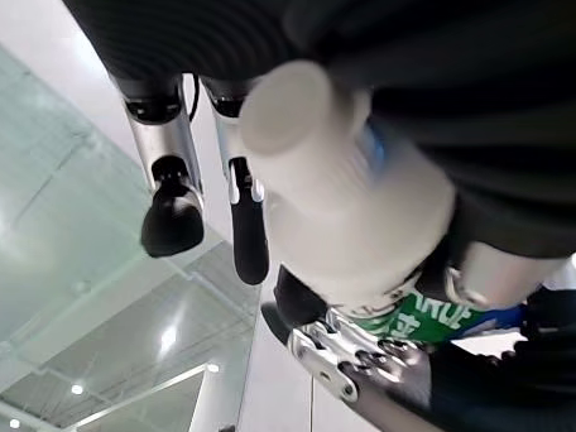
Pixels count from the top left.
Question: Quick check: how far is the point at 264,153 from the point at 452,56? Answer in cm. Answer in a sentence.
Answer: The distance separating the point at 264,153 and the point at 452,56 is roughly 3.5 cm.

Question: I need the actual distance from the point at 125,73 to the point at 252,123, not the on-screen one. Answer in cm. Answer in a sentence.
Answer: The 3D distance between the point at 125,73 and the point at 252,123 comes to 3.9 cm.

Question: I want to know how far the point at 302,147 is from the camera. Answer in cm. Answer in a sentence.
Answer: The depth at the point at 302,147 is 7.3 cm.

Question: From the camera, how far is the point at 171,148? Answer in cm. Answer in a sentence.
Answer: From the lens, the point at 171,148 is about 13.4 cm away.

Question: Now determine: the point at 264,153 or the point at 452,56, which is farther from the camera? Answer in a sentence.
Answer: Of the point at 264,153 and the point at 452,56, the one with the larger depth is the point at 264,153.

